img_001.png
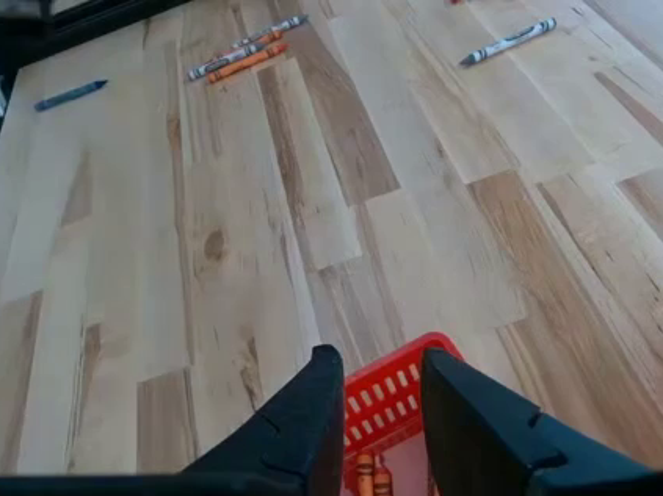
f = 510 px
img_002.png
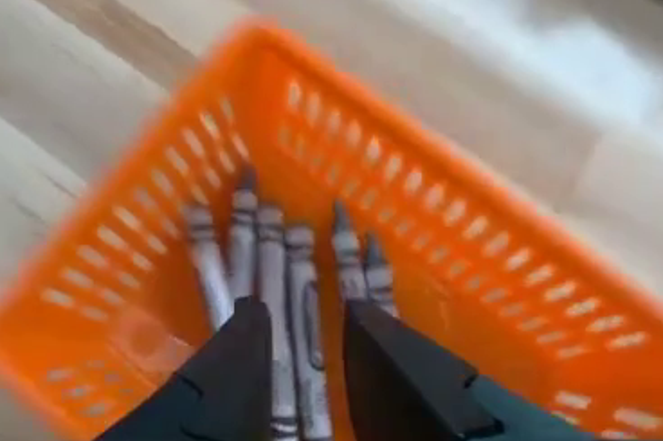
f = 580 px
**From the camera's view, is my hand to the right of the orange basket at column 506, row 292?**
No.

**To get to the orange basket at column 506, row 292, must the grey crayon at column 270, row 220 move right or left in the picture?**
right

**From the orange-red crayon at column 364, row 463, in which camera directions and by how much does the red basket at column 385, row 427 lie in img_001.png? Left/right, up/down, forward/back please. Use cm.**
right 1.1, then up 1.9, then forward 0.2

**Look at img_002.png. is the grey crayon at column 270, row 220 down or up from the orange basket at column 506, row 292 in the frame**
up

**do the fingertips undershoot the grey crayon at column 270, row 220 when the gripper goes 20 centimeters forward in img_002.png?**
No.

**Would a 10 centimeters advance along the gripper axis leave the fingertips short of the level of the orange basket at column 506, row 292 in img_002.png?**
No.

